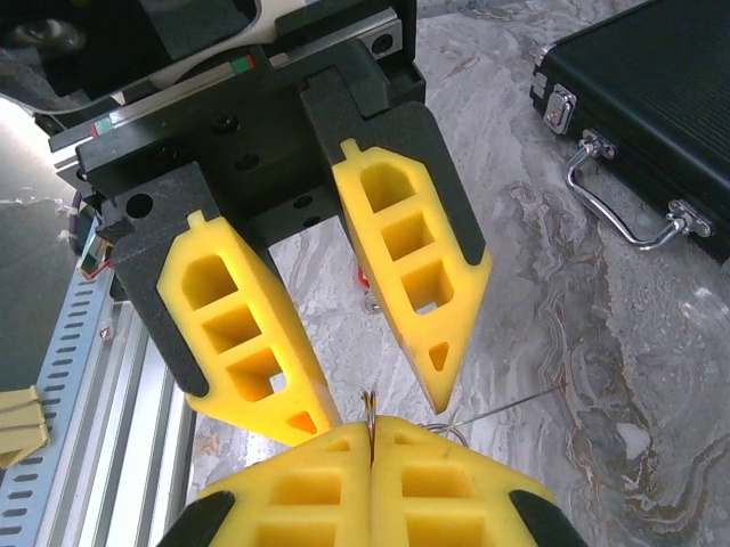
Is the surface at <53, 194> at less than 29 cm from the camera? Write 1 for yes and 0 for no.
0
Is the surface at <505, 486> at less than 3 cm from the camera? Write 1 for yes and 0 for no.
0
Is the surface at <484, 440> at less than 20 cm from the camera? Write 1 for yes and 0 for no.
0
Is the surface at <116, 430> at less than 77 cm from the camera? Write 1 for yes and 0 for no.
1
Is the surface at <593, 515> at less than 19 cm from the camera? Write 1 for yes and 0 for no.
0
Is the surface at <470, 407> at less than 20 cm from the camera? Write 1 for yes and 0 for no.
0
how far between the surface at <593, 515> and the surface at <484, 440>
Measured point to point, the surface at <593, 515> and the surface at <484, 440> are 7.2 cm apart.
